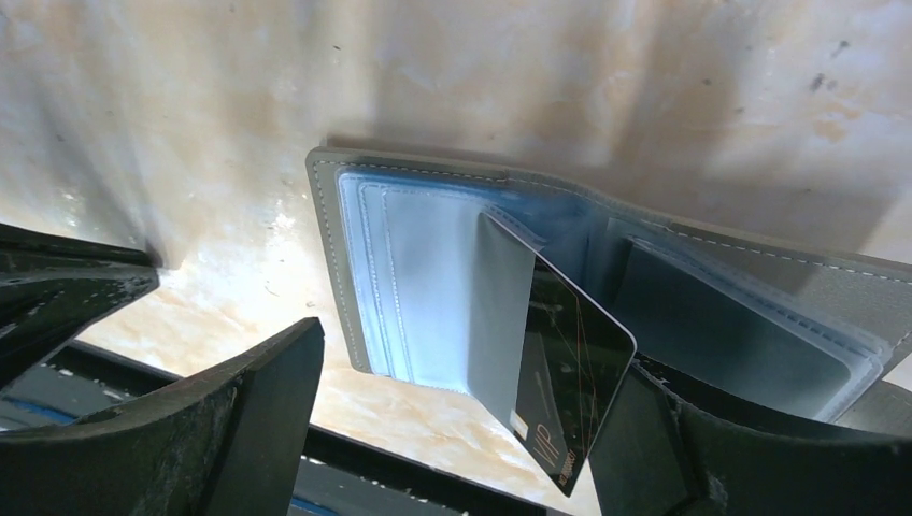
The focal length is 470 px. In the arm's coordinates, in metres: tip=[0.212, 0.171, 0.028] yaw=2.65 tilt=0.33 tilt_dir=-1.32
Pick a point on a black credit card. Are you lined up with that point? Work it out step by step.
Black credit card: at (578, 344)
Spot straight below the gripper: (448, 312)
Gap right in the picture ~ 0.039 m
Gap up in the picture ~ 0.023 m (as if seen from straight overhead; perspective puts the point's pixel below the landing spot)
Picture right, in the arm's axes = (cos(yaw), sin(yaw)) = (cos(2.65), sin(2.65)) = (-0.882, 0.472)
Picture up, in the arm's axes = (-sin(yaw), cos(yaw)) = (-0.472, -0.882)
Move = gap right * picture right + gap up * picture up = 0.039 * (-0.882, 0.472) + 0.023 * (-0.472, -0.882) = (-0.045, -0.002) m
New position = tip + move = (0.212, 0.171) + (-0.045, -0.002) = (0.167, 0.169) m
Length of the move = sqrt((-0.045)**2 + (-0.002)**2) = 0.045 m
Lined up (within 0.02 m)? 0.045 >= 0.02, so no
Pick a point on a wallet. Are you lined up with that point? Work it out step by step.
Wallet: at (765, 319)
Spot straight below the gripper: (448, 312)
Gap right in the picture ~ 0.080 m
Gap up in the picture ~ 0.030 m
Picture right, in the arm's axes = (cos(yaw), sin(yaw)) = (cos(2.65), sin(2.65)) = (-0.882, 0.472)
Picture up, in the arm's axes = (-sin(yaw), cos(yaw)) = (-0.472, -0.882)
Move = gap right * picture right + gap up * picture up = 0.080 * (-0.882, 0.472) + 0.030 * (-0.472, -0.882) = (-0.085, 0.011) m
New position = tip + move = (0.212, 0.171) + (-0.085, 0.011) = (0.127, 0.182) m
Length of the move = sqrt((-0.085)**2 + 0.011**2) = 0.086 m
Lined up (within 0.02 m)? 0.086 >= 0.02, so no
